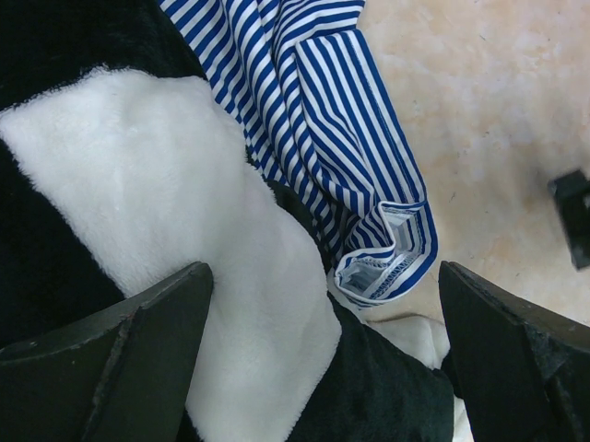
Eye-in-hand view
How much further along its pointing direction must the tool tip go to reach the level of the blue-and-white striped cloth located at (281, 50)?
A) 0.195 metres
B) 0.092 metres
A
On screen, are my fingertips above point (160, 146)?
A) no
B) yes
A
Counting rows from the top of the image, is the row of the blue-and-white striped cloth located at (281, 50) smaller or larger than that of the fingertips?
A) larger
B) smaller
B
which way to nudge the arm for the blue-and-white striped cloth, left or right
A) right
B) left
B
